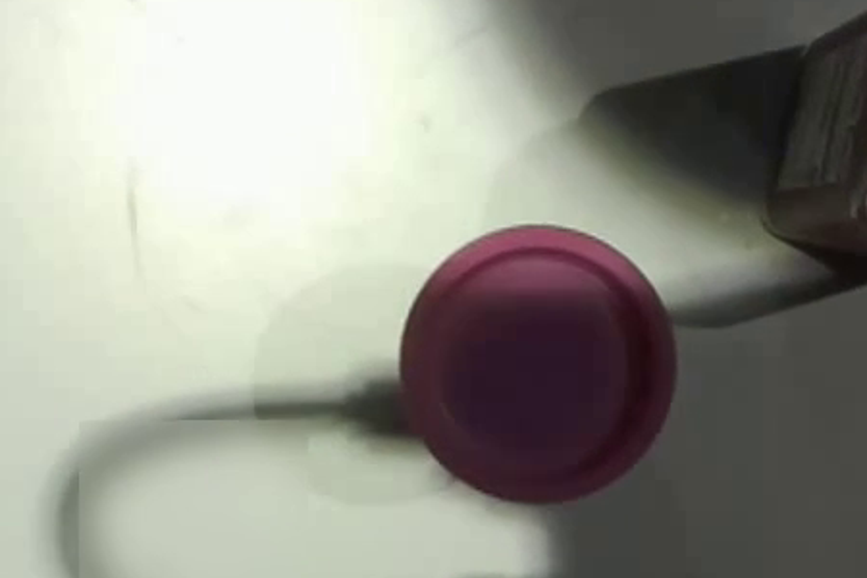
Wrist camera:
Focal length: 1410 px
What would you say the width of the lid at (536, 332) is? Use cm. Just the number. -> 4.9
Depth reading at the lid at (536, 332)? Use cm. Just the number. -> 25.2
